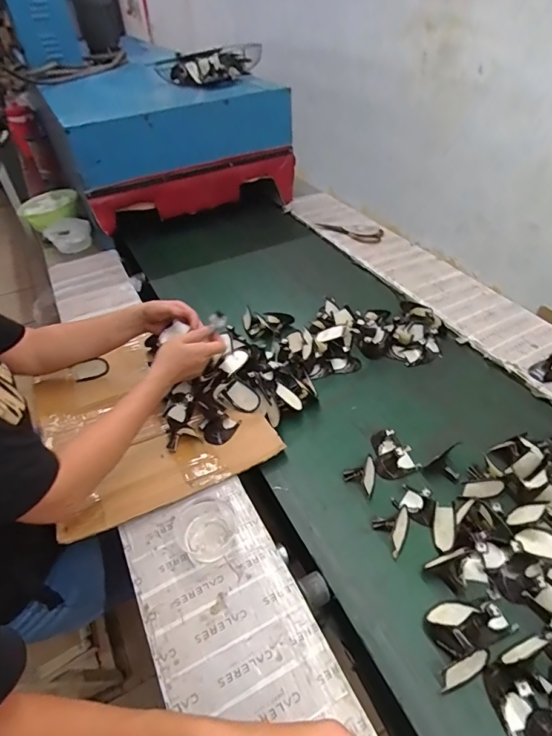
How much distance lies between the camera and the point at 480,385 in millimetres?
834

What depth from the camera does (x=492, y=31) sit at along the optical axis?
5.394 ft

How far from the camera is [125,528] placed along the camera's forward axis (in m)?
0.650

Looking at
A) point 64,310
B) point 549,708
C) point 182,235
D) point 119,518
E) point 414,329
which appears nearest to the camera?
point 549,708

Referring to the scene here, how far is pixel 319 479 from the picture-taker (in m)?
0.722

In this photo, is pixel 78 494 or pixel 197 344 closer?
pixel 78 494

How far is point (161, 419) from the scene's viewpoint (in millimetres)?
795

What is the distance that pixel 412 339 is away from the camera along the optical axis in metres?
0.922

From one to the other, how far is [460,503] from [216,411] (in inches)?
16.71

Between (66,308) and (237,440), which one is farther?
(66,308)

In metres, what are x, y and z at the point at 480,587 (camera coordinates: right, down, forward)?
(0.278, 0.298, 0.588)

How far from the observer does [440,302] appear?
104.8cm

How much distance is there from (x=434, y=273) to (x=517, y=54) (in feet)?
3.398

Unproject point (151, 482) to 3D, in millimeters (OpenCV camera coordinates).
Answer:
(-202, 185, 703)

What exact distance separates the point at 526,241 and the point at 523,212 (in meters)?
0.114

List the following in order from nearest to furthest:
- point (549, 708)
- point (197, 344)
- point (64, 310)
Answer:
point (549, 708)
point (197, 344)
point (64, 310)

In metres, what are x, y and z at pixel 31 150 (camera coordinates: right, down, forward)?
(-0.895, -0.798, 1.587)

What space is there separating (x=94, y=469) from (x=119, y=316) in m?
0.314

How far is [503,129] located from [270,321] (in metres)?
1.378

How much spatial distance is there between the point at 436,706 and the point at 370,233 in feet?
3.690

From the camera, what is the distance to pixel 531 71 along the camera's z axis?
1511 millimetres

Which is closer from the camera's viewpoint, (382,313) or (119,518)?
(119,518)

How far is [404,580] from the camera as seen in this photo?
1.989ft
